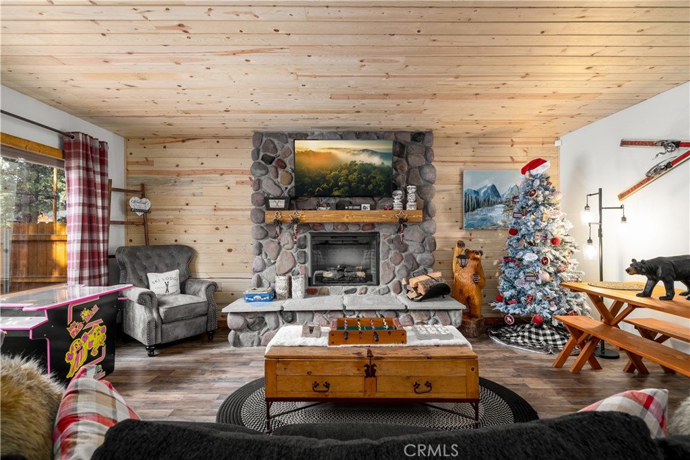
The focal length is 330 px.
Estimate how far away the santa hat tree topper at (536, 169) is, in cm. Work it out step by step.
Opposite edges: (520, 169), (550, 163)
Real size ≈ 34.9 cm
Size in pixels = √((550 - 520)² + (169 - 163)²) = 31 px
Depth = focal length · real size / size in pixels = 330 · 34.9 / 31 = 371.5 cm
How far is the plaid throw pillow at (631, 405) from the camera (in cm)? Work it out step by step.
Opposite edges: (579, 410), (667, 414)
Real size ≈ 19.9 cm
Size in pixels = √((667 - 579)² + (414 - 410)²) = 88 px
Depth = focal length · real size / size in pixels = 330 · 19.9 / 88 = 74.6 cm
